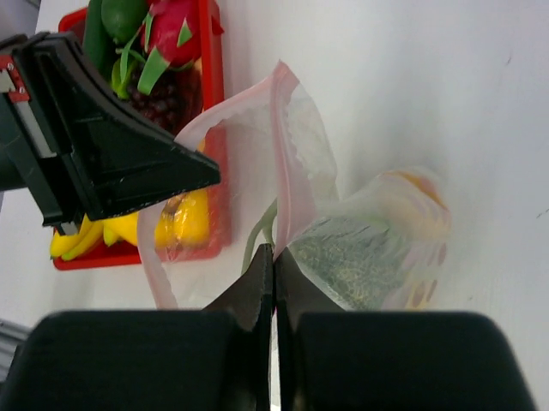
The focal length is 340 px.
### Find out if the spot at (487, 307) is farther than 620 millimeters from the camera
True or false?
false

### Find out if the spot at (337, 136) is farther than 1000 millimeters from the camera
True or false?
false

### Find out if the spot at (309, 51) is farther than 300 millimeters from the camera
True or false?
true

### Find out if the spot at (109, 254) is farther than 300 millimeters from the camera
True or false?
true

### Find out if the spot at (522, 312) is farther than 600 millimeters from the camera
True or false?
false

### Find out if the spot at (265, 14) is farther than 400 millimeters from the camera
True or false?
true

